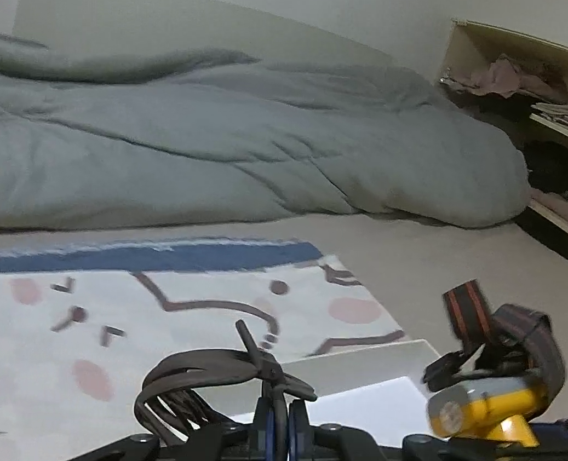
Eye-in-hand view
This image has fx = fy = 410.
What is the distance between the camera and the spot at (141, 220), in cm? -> 58.1 centimeters from the camera.
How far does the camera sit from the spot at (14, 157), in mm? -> About 495 millimeters.
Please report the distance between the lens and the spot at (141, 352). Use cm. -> I'd say 34.7 centimeters.
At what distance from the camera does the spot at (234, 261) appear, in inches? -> It's about 20.8 inches away.
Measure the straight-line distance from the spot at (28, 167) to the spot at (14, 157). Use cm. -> About 3.0 centimeters apart.
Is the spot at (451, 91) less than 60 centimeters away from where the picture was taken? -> nope
